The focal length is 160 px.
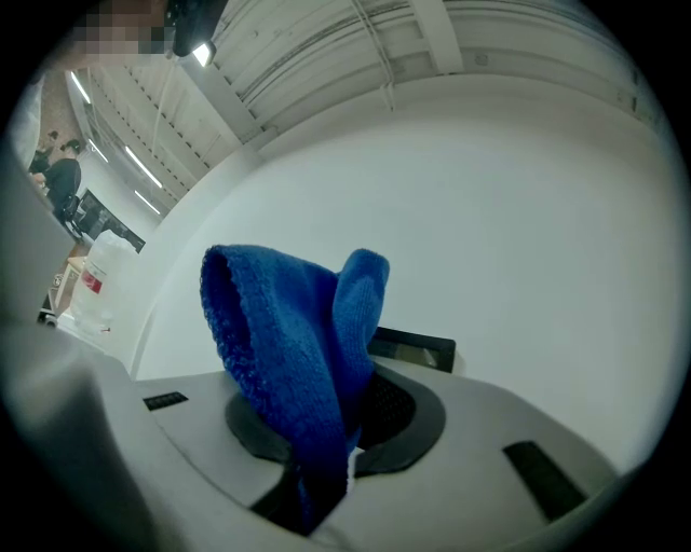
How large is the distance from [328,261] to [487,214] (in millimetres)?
186

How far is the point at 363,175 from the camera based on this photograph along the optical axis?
0.292 m

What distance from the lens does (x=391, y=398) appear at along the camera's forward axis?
67mm

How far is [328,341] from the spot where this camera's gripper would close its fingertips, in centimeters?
3.5

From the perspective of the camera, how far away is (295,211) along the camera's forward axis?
32.4cm

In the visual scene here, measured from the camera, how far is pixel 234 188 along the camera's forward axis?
1139 millimetres

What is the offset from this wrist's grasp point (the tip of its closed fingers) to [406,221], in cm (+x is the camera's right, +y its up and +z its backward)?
(7.7, 11.3, -7.0)

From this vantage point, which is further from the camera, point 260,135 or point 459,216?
point 260,135

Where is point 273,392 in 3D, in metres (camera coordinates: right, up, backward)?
(-0.025, -0.042, -0.047)

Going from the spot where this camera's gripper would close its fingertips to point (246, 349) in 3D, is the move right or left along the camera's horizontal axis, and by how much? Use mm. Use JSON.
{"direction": "left", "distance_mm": 32}

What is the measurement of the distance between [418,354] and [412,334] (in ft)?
0.045

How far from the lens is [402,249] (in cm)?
15.9

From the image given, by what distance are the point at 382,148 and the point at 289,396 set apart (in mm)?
463

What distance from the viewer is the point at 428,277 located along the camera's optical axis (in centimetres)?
13.0

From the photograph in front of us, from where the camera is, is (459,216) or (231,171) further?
(231,171)

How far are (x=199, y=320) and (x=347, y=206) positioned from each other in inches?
16.09

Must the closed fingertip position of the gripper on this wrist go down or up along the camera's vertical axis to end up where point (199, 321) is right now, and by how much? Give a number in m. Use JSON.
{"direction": "down", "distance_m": 0.059}

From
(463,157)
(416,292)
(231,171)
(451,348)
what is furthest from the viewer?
(231,171)

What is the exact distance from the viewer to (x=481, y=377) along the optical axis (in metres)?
0.074

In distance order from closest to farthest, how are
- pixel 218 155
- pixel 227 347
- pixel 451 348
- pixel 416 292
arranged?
pixel 227 347, pixel 451 348, pixel 416 292, pixel 218 155

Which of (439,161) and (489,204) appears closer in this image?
(489,204)

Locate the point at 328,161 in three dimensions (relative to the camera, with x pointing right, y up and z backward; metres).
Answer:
(-0.050, 0.329, -0.419)

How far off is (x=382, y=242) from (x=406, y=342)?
0.110 metres

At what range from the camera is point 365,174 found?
0.290 metres

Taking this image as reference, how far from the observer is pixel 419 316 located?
4.58 inches

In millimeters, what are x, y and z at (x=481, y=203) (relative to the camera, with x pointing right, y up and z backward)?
(150, 79, -142)
